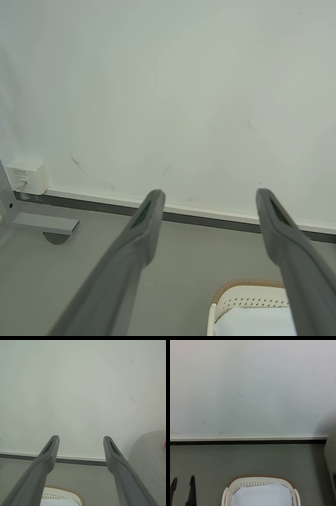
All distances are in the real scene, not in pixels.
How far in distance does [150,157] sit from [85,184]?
0.245 metres

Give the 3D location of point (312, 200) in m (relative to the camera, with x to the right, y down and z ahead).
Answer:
(0.450, 0.102, 0.645)

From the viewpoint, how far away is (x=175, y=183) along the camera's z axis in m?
0.705

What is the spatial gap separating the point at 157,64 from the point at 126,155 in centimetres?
26.5

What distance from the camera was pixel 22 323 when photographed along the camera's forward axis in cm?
51.4

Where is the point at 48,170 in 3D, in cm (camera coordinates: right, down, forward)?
(-36.5, 0.7, 76.4)

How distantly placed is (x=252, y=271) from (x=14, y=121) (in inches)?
31.40

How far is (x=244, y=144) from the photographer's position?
59.6 centimetres

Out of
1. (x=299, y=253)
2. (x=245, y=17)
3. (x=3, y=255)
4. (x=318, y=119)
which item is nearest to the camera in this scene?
(x=299, y=253)

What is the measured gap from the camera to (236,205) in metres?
0.709

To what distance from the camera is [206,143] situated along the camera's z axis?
2.025 ft

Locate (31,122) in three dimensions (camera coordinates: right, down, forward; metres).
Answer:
(-0.370, -0.126, 0.687)

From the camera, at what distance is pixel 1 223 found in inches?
25.64

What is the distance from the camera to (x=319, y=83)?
484 mm

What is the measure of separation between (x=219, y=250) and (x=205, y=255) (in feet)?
0.168

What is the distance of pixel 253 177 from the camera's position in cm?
64.4

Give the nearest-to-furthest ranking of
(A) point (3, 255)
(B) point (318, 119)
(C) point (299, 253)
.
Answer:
(C) point (299, 253) → (B) point (318, 119) → (A) point (3, 255)

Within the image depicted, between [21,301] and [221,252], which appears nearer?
[21,301]

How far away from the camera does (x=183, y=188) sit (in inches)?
27.92

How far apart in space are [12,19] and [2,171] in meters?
0.352

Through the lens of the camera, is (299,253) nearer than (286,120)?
Yes

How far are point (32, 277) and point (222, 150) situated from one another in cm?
58.5

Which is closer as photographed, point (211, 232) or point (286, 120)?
point (286, 120)
